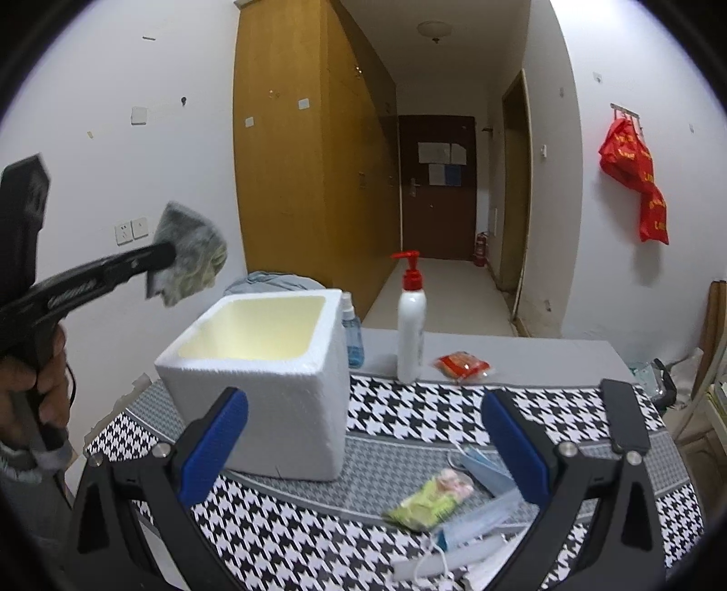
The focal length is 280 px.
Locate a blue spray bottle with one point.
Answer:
[352, 339]

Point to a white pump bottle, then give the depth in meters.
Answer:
[411, 328], 0.382 meters

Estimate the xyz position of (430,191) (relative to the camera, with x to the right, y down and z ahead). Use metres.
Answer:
(0.902, -1.602, 3.479)

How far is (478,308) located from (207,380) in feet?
8.151

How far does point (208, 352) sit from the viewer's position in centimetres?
29.0

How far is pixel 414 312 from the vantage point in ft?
1.232

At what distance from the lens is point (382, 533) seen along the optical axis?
20.8 cm

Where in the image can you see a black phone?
(624, 418)

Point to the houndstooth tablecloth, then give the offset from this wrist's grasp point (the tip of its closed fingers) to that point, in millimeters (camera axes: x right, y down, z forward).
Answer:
(409, 409), offset (62, 105, 244)

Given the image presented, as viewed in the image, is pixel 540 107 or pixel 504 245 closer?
pixel 540 107

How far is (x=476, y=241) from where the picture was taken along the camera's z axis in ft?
11.495

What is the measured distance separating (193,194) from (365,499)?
4.859 ft

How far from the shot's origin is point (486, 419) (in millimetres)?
101

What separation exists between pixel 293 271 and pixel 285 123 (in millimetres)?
863

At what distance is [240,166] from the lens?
138.8 cm

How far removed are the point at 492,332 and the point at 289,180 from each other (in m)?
1.778

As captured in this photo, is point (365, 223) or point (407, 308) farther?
point (365, 223)

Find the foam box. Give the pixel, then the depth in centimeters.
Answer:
[272,387], 20.9 centimeters

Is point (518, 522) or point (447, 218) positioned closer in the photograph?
point (518, 522)

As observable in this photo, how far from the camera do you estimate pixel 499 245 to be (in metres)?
2.718

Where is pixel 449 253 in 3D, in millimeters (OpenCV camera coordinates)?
(1208, -786, 3765)

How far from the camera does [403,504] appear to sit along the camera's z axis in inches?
8.83

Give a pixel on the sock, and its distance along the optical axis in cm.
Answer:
(191, 255), 18.8 cm
